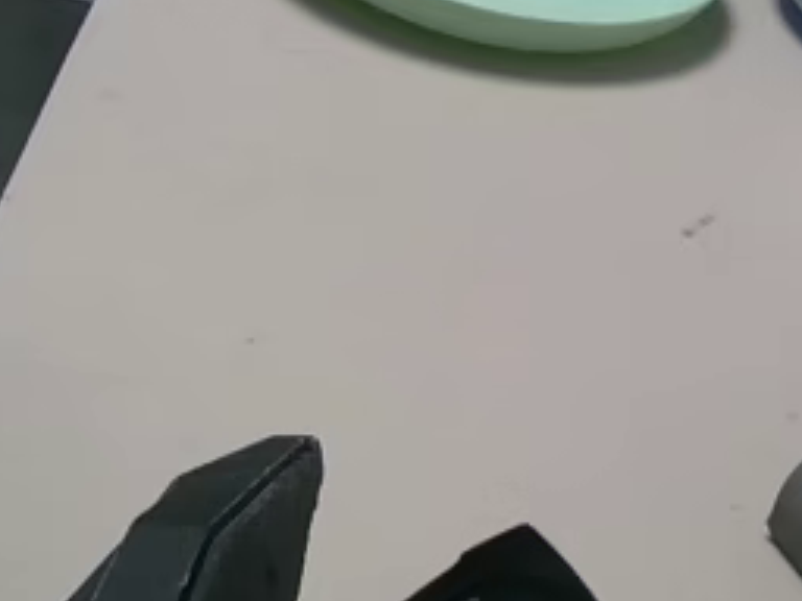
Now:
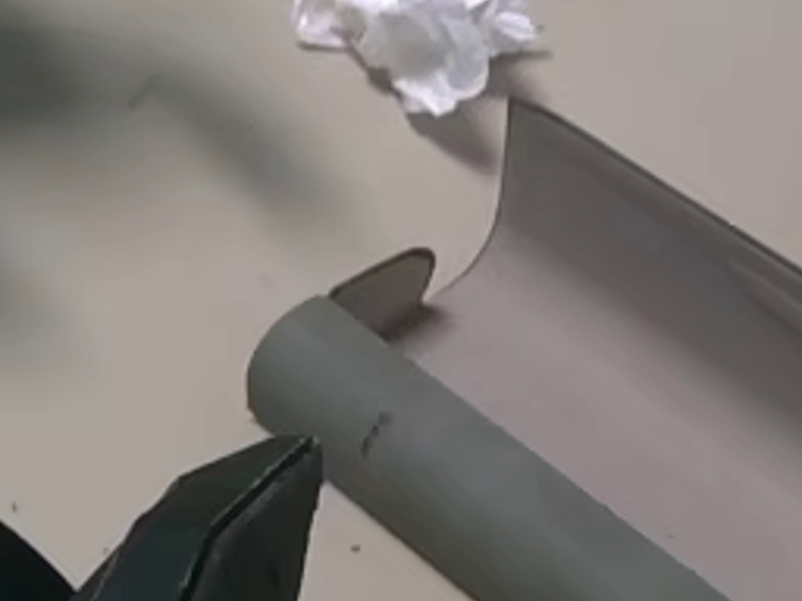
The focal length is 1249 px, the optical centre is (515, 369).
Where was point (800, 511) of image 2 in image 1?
out of view
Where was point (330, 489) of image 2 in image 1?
out of view
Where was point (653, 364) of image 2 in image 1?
out of view
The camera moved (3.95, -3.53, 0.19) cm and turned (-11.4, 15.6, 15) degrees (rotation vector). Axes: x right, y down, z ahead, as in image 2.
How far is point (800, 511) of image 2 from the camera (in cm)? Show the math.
In image 1: out of view, so can't triangulate
Estimated depth ≈ 29.0 cm
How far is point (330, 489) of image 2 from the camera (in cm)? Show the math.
In image 1: out of view, so can't triangulate
Estimated depth ≈ 26.9 cm
